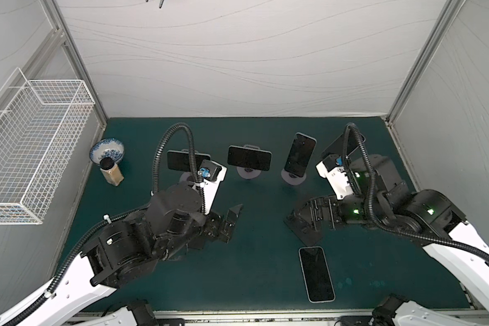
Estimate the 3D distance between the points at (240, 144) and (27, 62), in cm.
65.0
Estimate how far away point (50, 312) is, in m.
0.40
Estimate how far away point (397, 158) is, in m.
1.13
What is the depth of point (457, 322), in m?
0.55
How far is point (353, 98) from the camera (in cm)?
121.3
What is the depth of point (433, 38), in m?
0.98
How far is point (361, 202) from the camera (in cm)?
56.8
